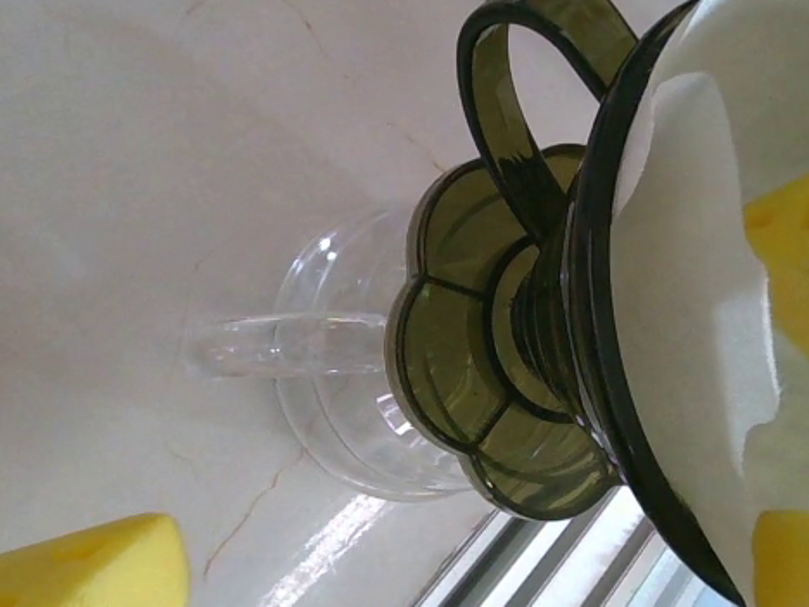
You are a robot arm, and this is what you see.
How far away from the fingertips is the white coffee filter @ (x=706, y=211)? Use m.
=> About 0.055 meters from the white coffee filter @ (x=706, y=211).
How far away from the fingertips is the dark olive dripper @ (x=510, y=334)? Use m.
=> About 0.079 meters from the dark olive dripper @ (x=510, y=334).
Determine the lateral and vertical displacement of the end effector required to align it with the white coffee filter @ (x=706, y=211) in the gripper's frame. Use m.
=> The sideways and vertical offset from the gripper's axis to the white coffee filter @ (x=706, y=211) is 0.031 meters to the right and 0.044 meters up.
